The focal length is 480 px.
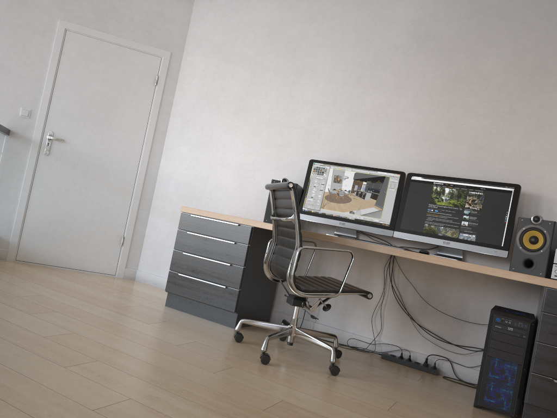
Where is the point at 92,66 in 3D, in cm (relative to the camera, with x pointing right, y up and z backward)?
(-166, 127, -429)

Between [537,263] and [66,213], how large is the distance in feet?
12.1

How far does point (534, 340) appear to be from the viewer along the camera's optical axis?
254 cm

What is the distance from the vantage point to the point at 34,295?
10.2ft

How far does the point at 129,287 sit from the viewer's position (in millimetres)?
4043

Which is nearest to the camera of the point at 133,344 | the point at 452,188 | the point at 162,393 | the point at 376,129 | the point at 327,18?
the point at 162,393

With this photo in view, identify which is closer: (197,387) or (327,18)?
(197,387)

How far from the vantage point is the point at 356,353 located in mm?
3278

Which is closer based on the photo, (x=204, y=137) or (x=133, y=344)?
(x=133, y=344)

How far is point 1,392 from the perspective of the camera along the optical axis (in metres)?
1.63

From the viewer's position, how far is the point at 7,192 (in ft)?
13.5

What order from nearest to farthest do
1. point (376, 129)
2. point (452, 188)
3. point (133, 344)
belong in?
point (133, 344)
point (452, 188)
point (376, 129)

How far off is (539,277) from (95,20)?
4.03m

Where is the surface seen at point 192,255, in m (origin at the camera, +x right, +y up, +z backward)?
(-0.62, -0.33, -3.44)

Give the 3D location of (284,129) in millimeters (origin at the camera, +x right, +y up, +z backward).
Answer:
(51, 649, -3930)

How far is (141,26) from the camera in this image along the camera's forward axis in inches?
173

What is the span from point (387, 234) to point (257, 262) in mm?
918

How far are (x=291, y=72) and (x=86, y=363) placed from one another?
2.77m

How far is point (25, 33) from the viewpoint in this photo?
413 cm

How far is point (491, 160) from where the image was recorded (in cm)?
319

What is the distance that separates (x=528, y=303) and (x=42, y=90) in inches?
162

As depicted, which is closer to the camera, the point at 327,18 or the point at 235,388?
the point at 235,388

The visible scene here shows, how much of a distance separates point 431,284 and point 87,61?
3.43 m
